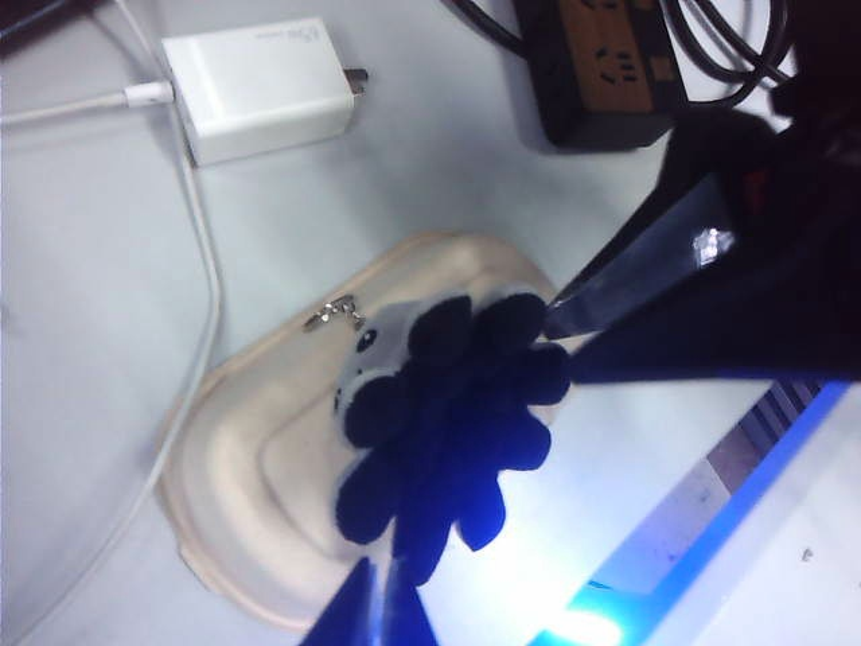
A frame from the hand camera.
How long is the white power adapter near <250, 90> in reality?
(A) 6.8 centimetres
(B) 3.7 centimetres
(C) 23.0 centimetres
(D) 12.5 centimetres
A
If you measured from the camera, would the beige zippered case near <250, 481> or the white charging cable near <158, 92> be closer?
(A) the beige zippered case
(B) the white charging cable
A
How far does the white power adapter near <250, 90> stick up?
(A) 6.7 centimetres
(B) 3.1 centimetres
B
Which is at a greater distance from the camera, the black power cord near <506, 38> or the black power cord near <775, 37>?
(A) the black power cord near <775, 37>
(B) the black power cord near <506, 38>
A
